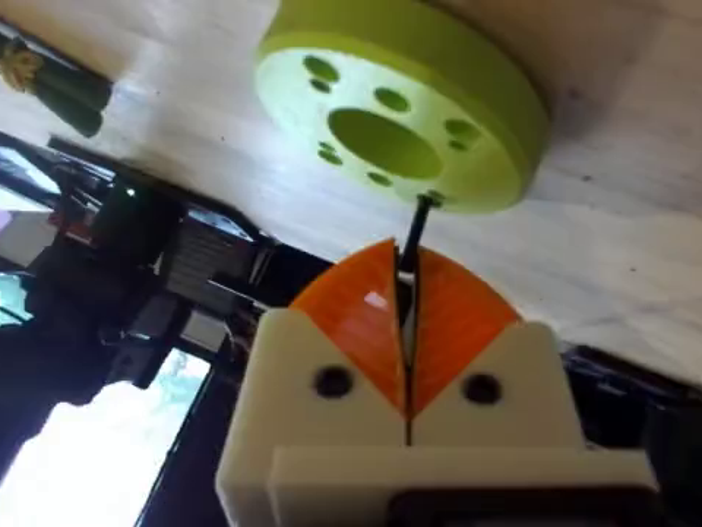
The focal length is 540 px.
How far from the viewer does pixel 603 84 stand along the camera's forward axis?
122 mm

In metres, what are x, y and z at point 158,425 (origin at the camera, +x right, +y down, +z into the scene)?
(-0.994, 0.841, 2.888)

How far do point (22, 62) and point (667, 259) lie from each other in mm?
300

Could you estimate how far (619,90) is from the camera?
122 millimetres

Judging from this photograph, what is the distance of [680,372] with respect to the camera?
33.8 cm

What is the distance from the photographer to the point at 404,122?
14.0 cm

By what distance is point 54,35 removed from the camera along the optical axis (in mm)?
254

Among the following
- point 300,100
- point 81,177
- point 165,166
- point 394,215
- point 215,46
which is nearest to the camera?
point 300,100

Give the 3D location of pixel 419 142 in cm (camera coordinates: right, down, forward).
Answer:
(2.5, -4.4, 19.3)

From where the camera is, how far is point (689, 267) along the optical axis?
0.19 m

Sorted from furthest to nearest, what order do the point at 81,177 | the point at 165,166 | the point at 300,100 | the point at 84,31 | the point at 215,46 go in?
the point at 81,177 → the point at 165,166 → the point at 84,31 → the point at 215,46 → the point at 300,100

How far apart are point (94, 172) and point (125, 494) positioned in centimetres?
278.9

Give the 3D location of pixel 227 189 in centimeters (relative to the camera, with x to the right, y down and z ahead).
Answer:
(-9.0, -5.4, 40.2)

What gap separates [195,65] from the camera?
0.22m

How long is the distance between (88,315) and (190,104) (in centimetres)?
27.6

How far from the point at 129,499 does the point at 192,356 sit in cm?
77.2

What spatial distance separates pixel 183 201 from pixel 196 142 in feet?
0.54

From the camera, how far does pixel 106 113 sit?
34.5 cm

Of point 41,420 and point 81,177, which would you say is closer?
point 41,420

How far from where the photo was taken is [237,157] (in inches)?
12.27

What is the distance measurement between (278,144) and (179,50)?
0.214 ft

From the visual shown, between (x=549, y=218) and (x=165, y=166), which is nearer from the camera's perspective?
(x=549, y=218)

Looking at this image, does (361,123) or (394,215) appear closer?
(361,123)
